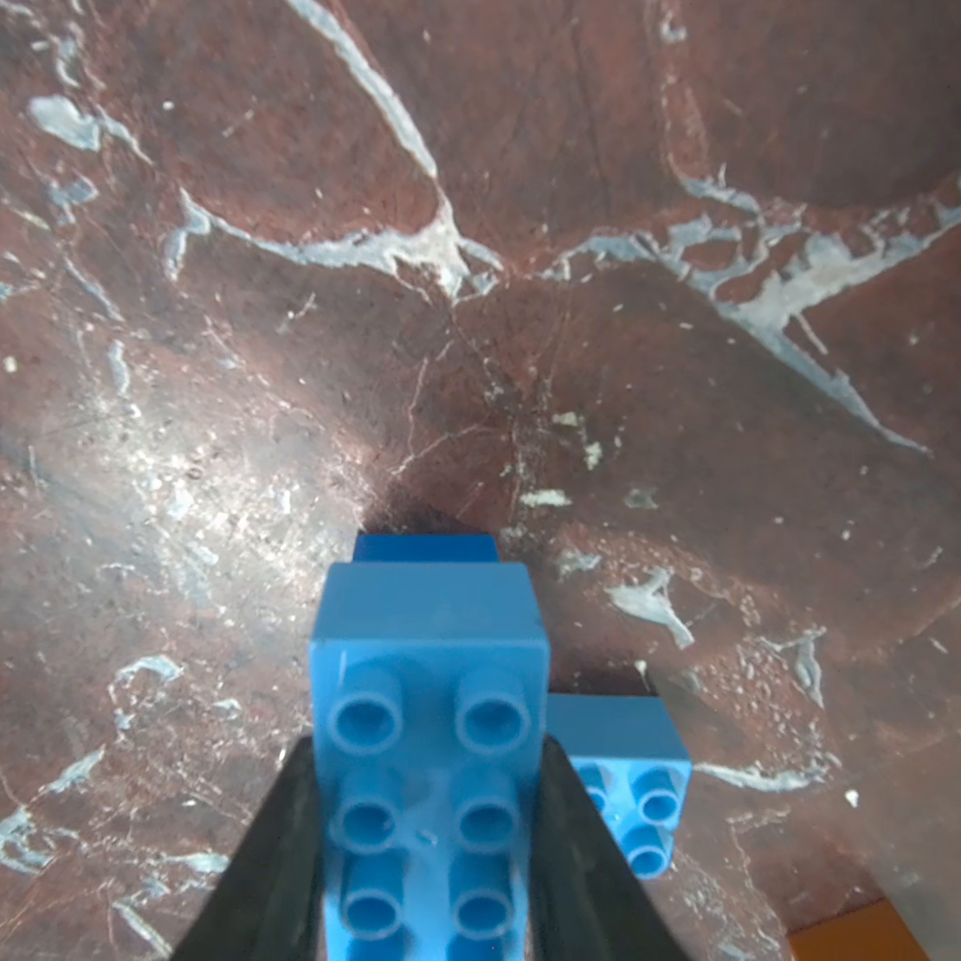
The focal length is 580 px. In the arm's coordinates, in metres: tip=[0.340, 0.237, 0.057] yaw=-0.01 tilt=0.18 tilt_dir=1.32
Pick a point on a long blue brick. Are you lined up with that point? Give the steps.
Long blue brick: pixel (428, 714)
Spot straight below the gripper: (426, 765)
Gap right in the image ≈ -0.001 m
Gap up in the image ≈ 0.020 m
Image right, in the arm's axes = (cos(yaw), sin(yaw)) = (cos(-0.01), sin(-0.01)) = (1.000, -0.010)
Image up, in the arm's axes = (-sin(yaw), cos(yaw)) = (0.010, 1.000)
Move = gap right × image right + gap up × image up = -0.001 × (1.000, -0.010) + 0.020 × (0.010, 1.000) = (-0.001, 0.020) m
Goal = tip + move = (0.340, 0.237) + (-0.001, 0.020) = (0.339, 0.257) m
Distance to move = √((-0.001)² + 0.020²) = 0.02002 m
Lined up (within 0.02 m)? 0.02002 ≥ 0.02, so no
